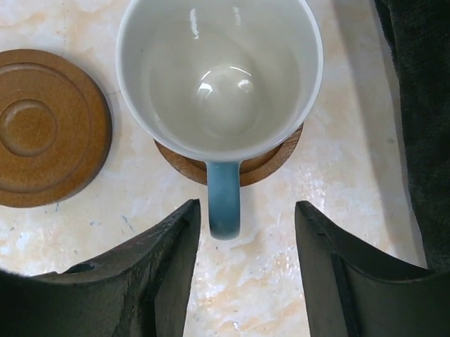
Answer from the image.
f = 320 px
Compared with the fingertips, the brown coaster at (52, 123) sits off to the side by 14 cm to the left.
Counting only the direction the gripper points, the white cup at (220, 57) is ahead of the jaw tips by 10 cm.
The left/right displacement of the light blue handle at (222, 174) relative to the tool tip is 1 cm to the left.
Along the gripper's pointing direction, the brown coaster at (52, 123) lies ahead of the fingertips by 8 cm.
